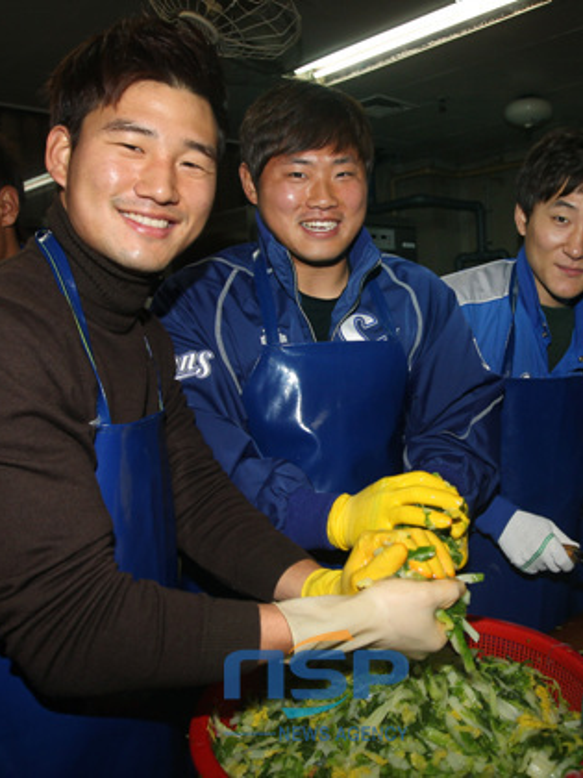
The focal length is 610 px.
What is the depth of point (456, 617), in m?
1.341
